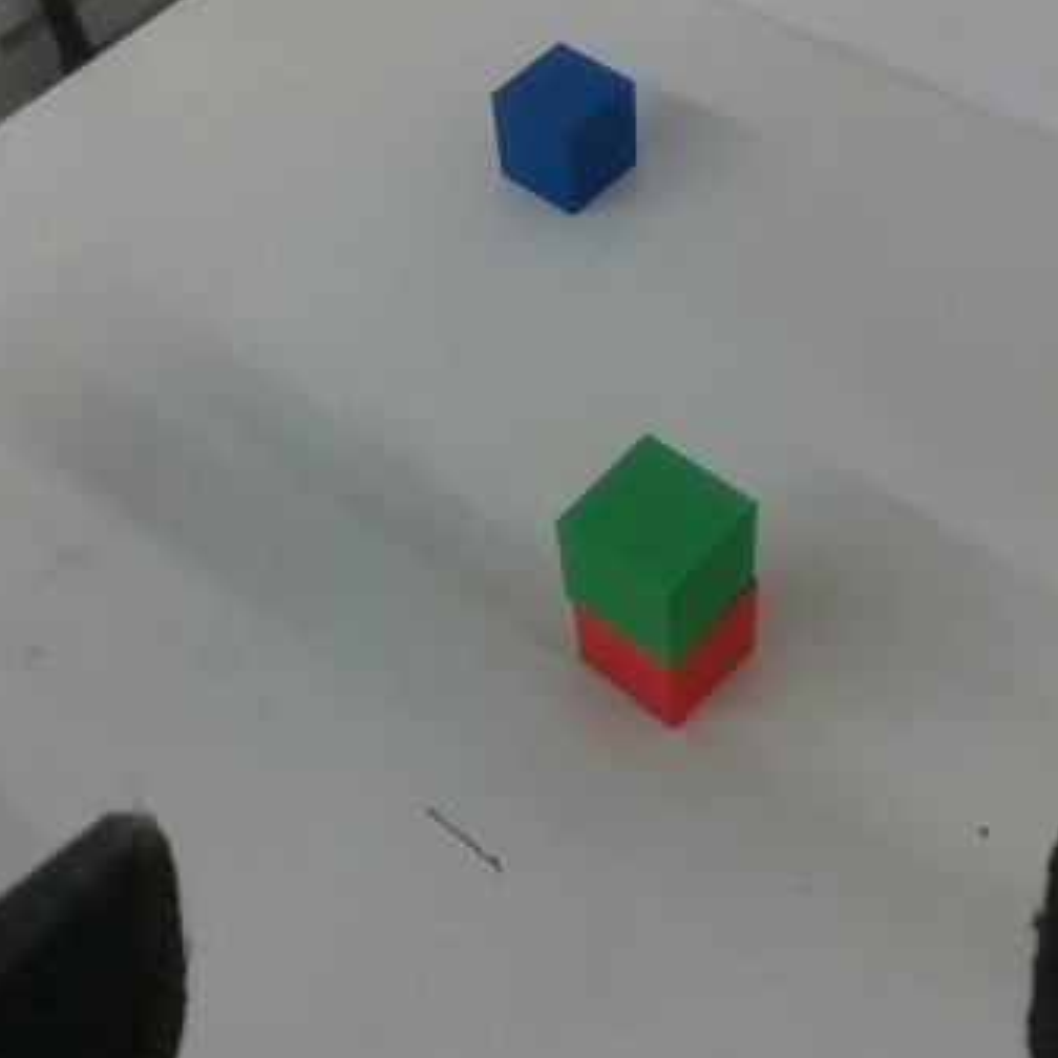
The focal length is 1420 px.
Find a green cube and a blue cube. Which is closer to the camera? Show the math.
Green cube: pixel (656, 530), depth ≈ 47.5 cm
Blue cube: pixel (568, 102), depth ≈ 68.1 cm
Depths: 47.5 < 68.1
Closer to the camera: green cube
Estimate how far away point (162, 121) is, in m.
0.782
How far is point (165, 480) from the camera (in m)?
0.636
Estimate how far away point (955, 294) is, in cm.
65.5
